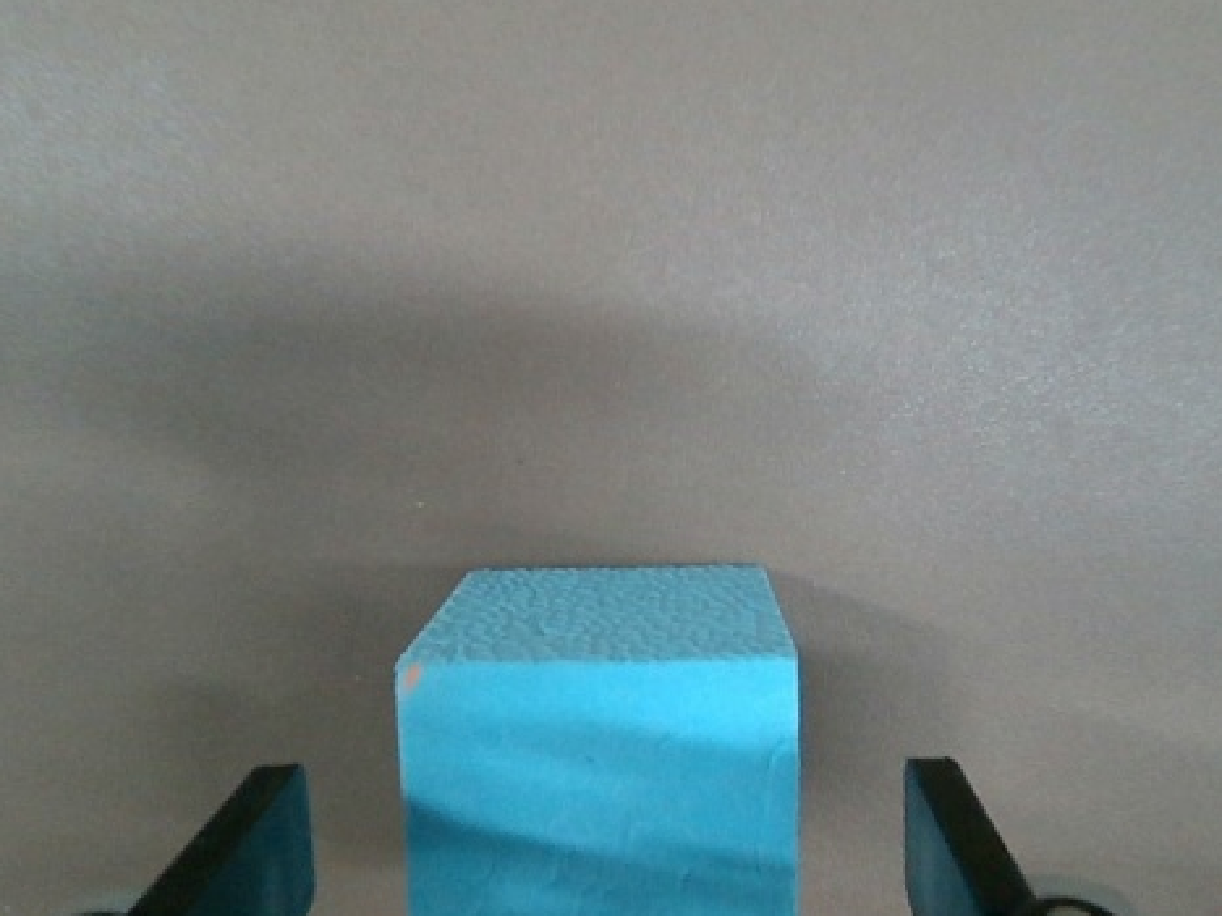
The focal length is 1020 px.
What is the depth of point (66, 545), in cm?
20.1
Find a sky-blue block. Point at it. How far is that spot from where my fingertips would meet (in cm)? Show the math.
Where the fingertips would meet: pixel (609, 776), depth ~ 16.4 cm
Sky-blue block: pixel (597, 718), depth ~ 14.1 cm
Ahead = object depth - fingertip depth = 14.1 - 16.4 = -2.3 cm
Right of the fingertips ~ 0.0 cm
Down from the fingertips ~ -1.6 cm
Distance = sqrt(ahead**2 + right**2 + down**2) = sqrt((-2.3)**2 + 0.0**2 + (-1.6)**2) = 2.8 cm
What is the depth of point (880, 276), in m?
0.198
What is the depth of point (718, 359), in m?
0.199
